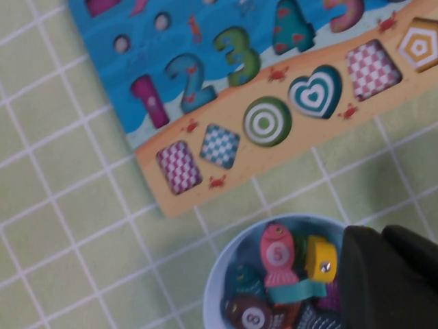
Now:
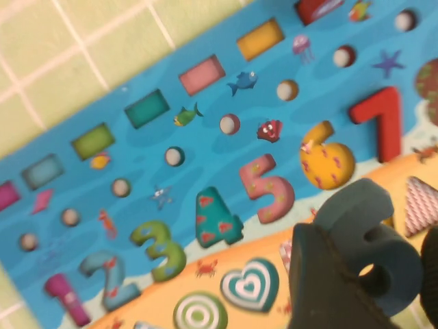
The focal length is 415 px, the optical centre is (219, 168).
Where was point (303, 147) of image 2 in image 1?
out of view
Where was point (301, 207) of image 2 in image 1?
[369, 17]
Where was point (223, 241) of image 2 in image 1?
[296, 48]
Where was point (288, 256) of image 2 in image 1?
[353, 64]
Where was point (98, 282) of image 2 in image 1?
[180, 84]
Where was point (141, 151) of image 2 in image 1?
out of view
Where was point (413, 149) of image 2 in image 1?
out of view
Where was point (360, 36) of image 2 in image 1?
out of view
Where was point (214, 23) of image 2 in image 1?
out of view
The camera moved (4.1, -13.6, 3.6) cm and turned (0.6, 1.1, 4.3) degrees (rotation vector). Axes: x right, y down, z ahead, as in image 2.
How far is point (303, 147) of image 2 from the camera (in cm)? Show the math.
Same point in image 1: out of view, so can't triangulate
Estimated depth ≈ 26.2 cm
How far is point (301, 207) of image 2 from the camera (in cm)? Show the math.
Same point in image 1: (369, 17)
Lens distortion: small
Corrected for the turn = (369, 17) rotated by (-0.6, -1.1, -4.3) degrees = (348, 12)
Shift in y = 12 - 207 = -195 px
Pixels from centre = 12 - 168 = -156 px
Depth = (focal length × move down - pixels from centre × move ahead) / shift = (415 × (-13.6) - (-156) × 3.6) / (-195) = (-5644 - (-561.6)) / (-195) = -5082.4 / (-195) = 26.1 cm
